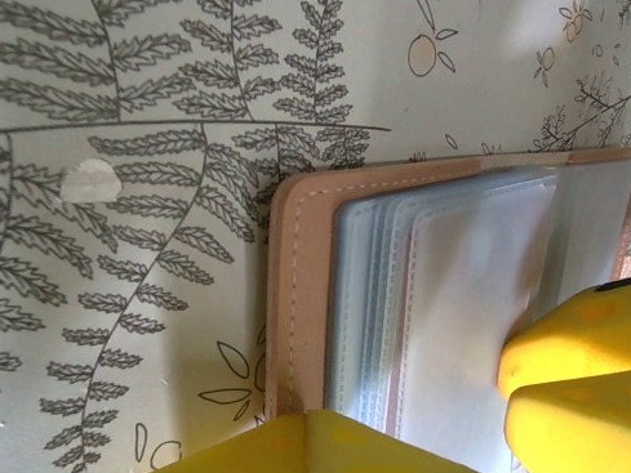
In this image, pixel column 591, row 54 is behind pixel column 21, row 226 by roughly 0.090 metres.
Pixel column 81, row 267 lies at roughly 0.065 metres from the camera.
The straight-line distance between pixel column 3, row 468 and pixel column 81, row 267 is 0.029 metres.
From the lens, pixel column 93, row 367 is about 0.070 metres away.
